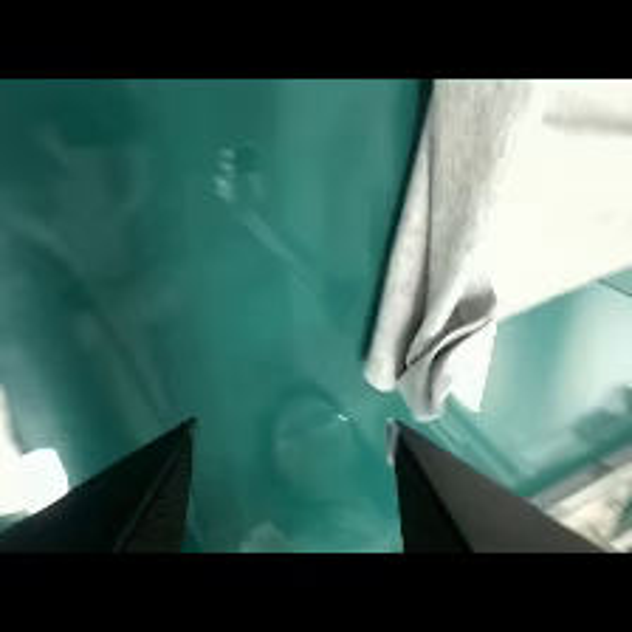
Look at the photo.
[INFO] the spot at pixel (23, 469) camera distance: 269 mm
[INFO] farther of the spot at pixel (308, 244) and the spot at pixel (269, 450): the spot at pixel (269, 450)
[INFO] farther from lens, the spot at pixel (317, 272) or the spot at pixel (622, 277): the spot at pixel (622, 277)
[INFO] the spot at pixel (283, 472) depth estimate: 347 mm
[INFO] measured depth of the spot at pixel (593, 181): 315 mm
